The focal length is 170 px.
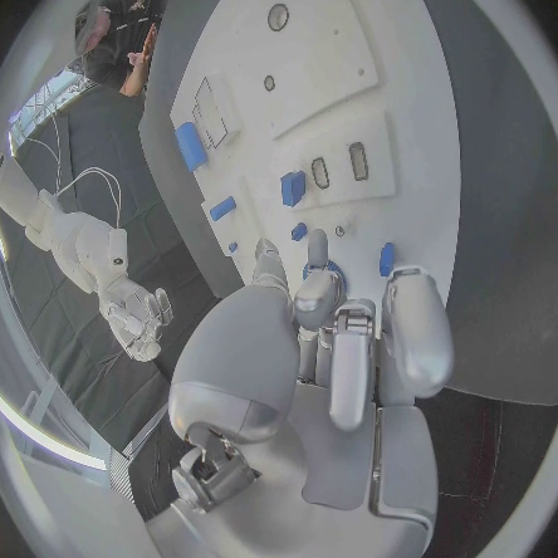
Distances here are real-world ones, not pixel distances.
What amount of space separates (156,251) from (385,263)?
1161 millimetres

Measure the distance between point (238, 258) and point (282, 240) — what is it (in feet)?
0.430

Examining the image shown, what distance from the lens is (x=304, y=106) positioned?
112 millimetres

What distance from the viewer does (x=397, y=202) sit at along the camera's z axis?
4.31 inches

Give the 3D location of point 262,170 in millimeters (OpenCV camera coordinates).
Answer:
(-20, -102, 185)

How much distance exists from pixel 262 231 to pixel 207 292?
104.0cm

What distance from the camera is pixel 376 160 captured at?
10.1 centimetres

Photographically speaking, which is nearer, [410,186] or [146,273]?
[410,186]

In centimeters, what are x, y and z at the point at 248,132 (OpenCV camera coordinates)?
(-3.6, -13.3, 16.7)

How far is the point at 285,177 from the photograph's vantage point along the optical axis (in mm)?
141

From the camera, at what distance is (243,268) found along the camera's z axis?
1.111ft

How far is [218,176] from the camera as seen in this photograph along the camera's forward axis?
0.247 metres

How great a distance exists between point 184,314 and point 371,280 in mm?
1167

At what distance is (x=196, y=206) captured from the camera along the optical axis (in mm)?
368

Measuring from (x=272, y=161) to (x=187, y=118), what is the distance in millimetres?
187

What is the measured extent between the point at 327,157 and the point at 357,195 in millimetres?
36

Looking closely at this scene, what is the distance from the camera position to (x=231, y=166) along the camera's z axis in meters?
0.215

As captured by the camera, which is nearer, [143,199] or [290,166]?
[290,166]

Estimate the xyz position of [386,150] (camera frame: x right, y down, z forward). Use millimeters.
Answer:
(74, -73, 93)

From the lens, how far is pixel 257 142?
0.168 metres

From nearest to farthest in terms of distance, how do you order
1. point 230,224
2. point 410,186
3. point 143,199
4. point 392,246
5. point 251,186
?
point 410,186
point 392,246
point 251,186
point 230,224
point 143,199

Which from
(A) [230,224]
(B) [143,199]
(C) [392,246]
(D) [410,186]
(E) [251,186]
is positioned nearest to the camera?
(D) [410,186]
